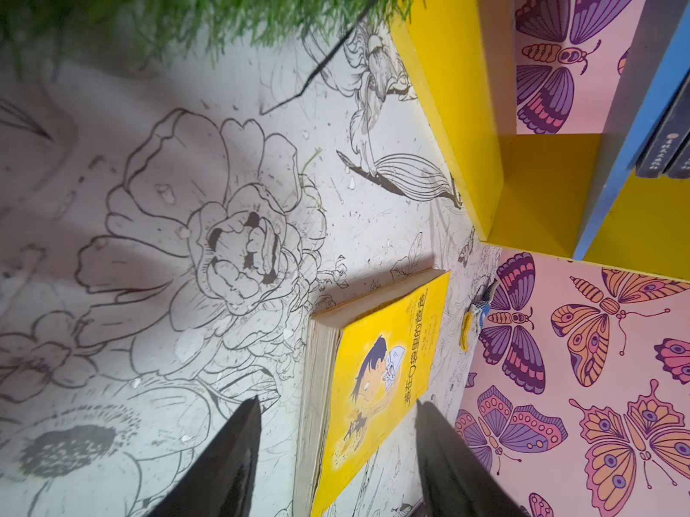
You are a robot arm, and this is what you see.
<question>distance camera the point at (89, 47)
(Unit: cm) Round it.</question>
<answer>7</answer>
<question>distance camera the point at (495, 260)
(Unit: cm) Round it.</question>
<answer>72</answer>
<question>distance camera the point at (381, 478)
(Unit: cm) Round it.</question>
<answer>34</answer>
<question>distance camera the point at (177, 428)
(Unit: cm) Round it.</question>
<answer>12</answer>
<question>distance camera the point at (180, 180)
(Unit: cm) Round it.</question>
<answer>10</answer>
<question>distance camera the point at (265, 105)
(Unit: cm) Round it.</question>
<answer>12</answer>
<question>What's the distance to the point at (443, 299) from the camera position? (Unit: cm) Round it.</question>
<answer>32</answer>
<question>Using depth, how far is the point at (495, 260) from the point at (89, 47)? (Unit: cm) Round it.</question>
<answer>78</answer>
